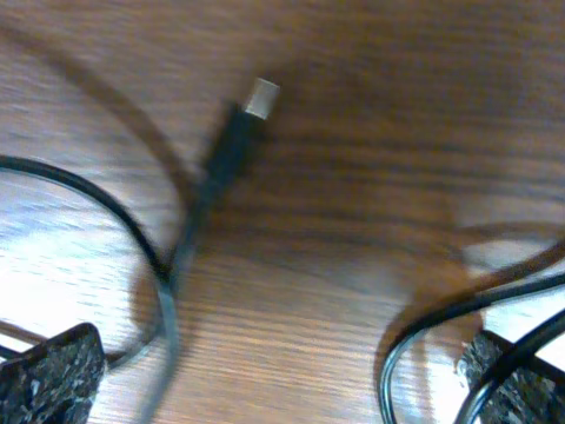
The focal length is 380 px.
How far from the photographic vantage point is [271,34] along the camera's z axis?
0.258 feet

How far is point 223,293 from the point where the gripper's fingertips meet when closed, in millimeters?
22

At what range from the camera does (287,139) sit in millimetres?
85

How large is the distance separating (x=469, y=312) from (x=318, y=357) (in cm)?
4.0

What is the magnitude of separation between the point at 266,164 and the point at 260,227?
1.6cm

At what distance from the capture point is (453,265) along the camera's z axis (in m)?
0.090

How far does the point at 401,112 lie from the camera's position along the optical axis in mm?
80

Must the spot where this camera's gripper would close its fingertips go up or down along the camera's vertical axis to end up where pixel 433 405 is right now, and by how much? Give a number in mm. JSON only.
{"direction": "down", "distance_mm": 20}

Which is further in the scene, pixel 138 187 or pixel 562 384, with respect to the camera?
pixel 138 187

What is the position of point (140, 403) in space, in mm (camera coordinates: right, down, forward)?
(-43, 58, 116)

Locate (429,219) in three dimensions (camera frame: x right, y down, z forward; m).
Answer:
(0.034, 0.002, 0.087)

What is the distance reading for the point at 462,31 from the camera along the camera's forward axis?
7.4 cm

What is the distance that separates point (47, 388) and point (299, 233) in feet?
0.196

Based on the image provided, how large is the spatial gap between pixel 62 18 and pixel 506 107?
0.315ft

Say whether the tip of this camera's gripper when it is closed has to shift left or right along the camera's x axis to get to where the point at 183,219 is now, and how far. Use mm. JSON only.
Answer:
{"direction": "left", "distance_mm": 26}

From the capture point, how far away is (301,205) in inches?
3.53

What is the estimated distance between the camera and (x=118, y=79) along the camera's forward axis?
8.5 cm

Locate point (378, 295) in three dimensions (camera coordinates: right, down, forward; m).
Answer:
(0.024, 0.021, 0.095)

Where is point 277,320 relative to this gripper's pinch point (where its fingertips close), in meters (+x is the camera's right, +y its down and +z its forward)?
(-0.003, -0.005, 0.006)

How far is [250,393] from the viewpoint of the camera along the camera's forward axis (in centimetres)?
11.0

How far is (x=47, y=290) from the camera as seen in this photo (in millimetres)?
106

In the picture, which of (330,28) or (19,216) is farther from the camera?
(19,216)

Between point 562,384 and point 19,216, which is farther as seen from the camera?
point 19,216

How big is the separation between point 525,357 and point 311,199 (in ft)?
0.183
